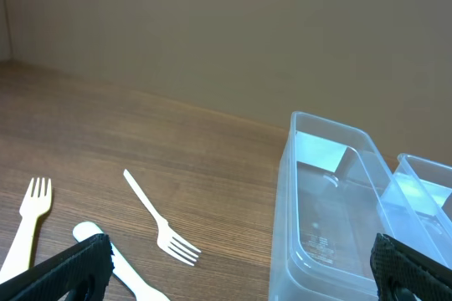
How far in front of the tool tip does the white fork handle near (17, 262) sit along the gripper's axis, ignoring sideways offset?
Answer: About 94mm.
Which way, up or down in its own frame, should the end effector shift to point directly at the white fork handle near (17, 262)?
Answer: Down.
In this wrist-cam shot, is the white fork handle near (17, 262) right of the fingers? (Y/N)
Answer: N
